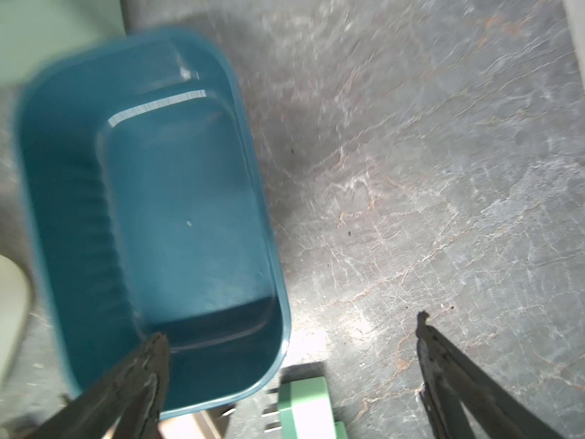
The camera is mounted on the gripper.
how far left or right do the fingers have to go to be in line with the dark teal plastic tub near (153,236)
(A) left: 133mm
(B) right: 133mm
(A)
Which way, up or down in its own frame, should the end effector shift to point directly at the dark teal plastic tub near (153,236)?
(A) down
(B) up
(A)
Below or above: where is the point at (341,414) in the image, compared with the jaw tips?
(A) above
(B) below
(B)
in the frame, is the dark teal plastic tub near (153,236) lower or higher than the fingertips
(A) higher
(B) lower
(A)
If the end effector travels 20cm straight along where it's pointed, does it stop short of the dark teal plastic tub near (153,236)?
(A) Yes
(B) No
(B)
